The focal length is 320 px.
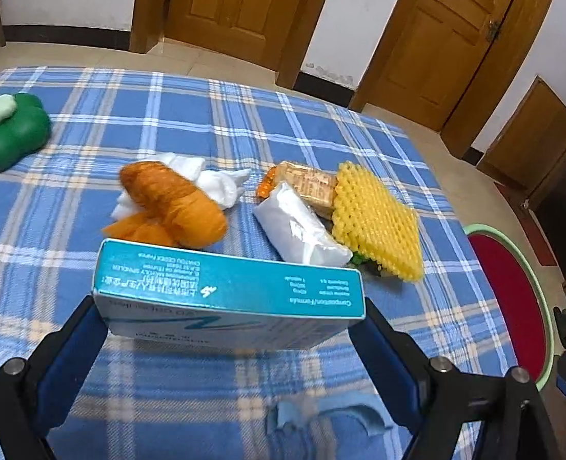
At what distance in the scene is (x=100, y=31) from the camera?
4.363 ft

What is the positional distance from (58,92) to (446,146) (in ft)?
7.91

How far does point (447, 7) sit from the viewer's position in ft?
4.66

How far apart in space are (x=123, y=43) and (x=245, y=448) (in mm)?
1960

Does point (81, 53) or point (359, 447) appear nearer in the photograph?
point (359, 447)

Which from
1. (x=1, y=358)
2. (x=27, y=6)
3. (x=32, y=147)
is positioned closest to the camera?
(x=1, y=358)

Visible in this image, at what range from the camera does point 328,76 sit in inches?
64.57

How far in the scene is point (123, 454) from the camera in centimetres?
10.8

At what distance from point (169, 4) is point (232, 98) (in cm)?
184.4

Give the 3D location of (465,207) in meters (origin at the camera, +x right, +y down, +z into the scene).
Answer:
(1.061, -0.111, 1.593)

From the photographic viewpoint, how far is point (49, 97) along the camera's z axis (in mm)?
235

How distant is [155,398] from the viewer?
13.2 cm

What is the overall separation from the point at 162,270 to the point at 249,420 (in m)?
0.10

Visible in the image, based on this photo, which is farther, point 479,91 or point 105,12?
point 479,91

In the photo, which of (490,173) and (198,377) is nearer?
(198,377)

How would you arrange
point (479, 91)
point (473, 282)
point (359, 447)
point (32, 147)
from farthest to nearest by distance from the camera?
point (479, 91), point (473, 282), point (32, 147), point (359, 447)

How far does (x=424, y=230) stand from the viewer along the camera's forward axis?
0.30 m

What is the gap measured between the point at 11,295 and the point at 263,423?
6.27 inches

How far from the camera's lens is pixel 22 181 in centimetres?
17.1

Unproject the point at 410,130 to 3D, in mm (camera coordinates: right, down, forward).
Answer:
(902, -662, 1971)

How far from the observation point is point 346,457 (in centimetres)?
14.4

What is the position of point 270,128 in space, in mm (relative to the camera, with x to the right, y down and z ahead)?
(-11, -104, 314)

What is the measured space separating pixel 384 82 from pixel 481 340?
2.02 meters
